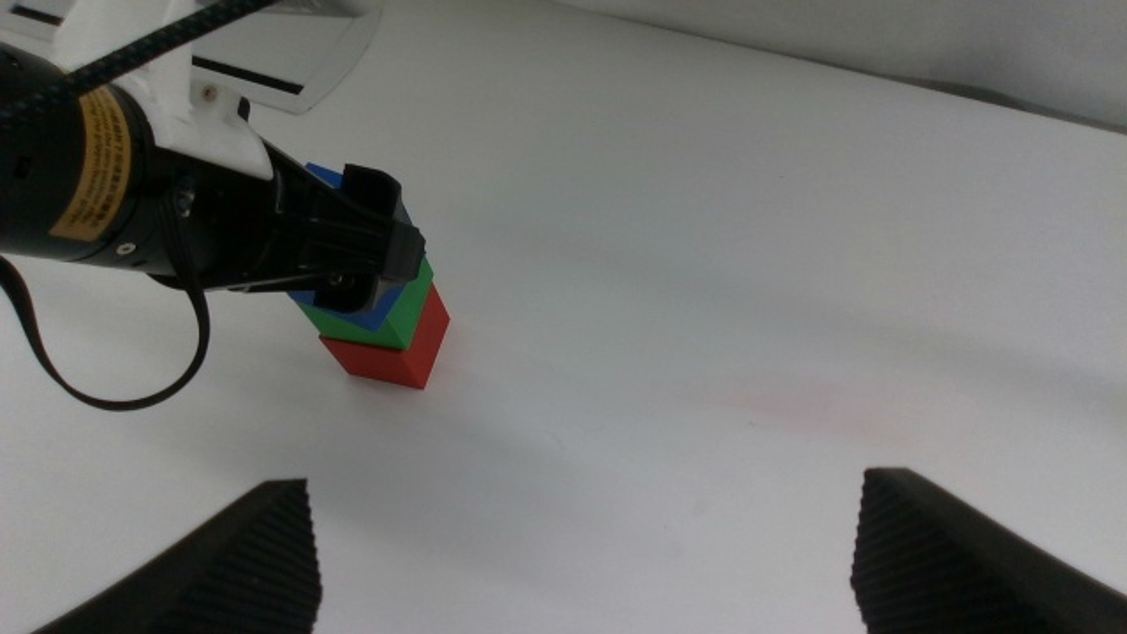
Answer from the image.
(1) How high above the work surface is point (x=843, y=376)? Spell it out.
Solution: zero centimetres
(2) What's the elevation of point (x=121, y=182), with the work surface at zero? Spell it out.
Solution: twenty-five centimetres
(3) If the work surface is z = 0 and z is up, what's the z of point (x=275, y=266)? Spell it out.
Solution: eighteen centimetres
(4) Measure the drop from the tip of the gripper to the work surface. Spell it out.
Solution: thirty centimetres
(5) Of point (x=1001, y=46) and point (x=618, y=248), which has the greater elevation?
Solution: point (x=1001, y=46)
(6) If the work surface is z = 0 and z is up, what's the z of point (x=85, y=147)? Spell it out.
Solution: twenty-seven centimetres
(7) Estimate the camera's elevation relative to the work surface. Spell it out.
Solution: forty-two centimetres
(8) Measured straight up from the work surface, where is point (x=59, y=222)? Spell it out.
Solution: twenty-six centimetres
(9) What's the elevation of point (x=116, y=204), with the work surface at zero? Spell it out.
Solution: twenty-five centimetres
